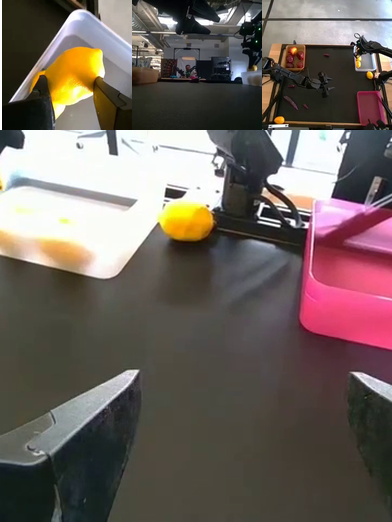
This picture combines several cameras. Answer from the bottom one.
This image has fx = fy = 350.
Next, the distance between the surface at x=23, y=386 and the surface at x=21, y=255. (Unit: cm) Return JSON.
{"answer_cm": 18.5}
Does the surface at x=21, y=255 lie beyond 50 cm of the camera? Return JSON.
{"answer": false}
What distance separates the surface at x=276, y=369 from the camera (cm)? Return JSON.
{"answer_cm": 32.5}
The surface at x=51, y=230 is how far from the camera (cm)? Return JSON.
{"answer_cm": 37.9}
Estimate the camera's range to the surface at x=269, y=148. (Unit: cm) Return JSON.
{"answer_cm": 43.5}
Estimate the camera's range to the surface at x=192, y=224. (Unit: cm) Return JSON.
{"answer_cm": 44.7}
Looking at this photo, is the surface at x=216, y=465 farther from the camera than the surface at x=23, y=386? Return JSON.
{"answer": false}
I'd like to know the distance between the surface at x=216, y=465 and the surface at x=276, y=369. (Unit: cm) Return JSON.
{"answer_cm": 10.8}
